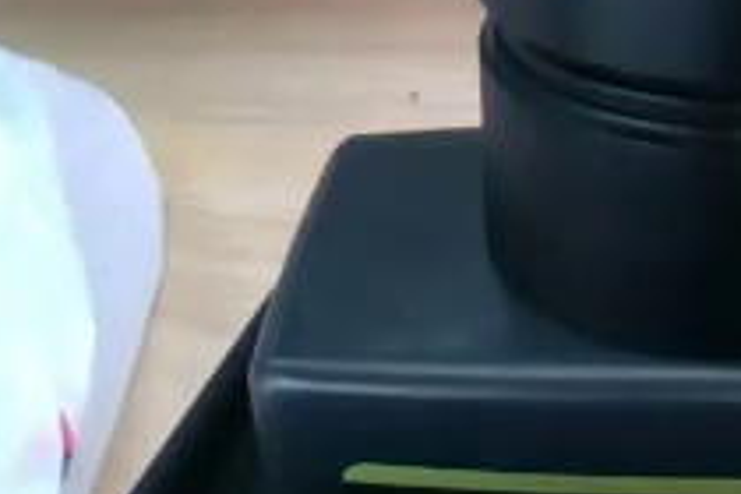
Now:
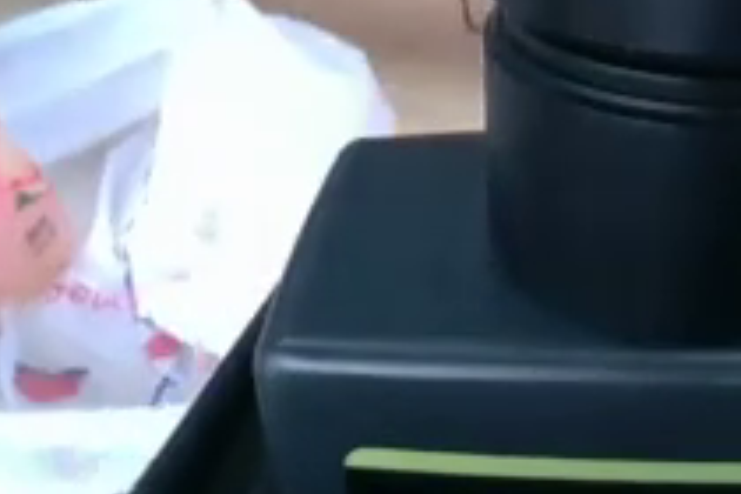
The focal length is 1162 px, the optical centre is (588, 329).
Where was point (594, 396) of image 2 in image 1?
moved
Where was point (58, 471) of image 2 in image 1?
out of view
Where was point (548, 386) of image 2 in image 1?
moved
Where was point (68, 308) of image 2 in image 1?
out of view
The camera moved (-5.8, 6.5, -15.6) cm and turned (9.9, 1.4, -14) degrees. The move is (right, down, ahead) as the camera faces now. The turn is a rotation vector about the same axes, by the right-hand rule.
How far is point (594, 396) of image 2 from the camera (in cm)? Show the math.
In image 1: it moved, so can't triangulate
Estimated depth ≈ 8.2 cm
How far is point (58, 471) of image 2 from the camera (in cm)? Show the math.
In image 1: out of view, so can't triangulate
Estimated depth ≈ 41.0 cm
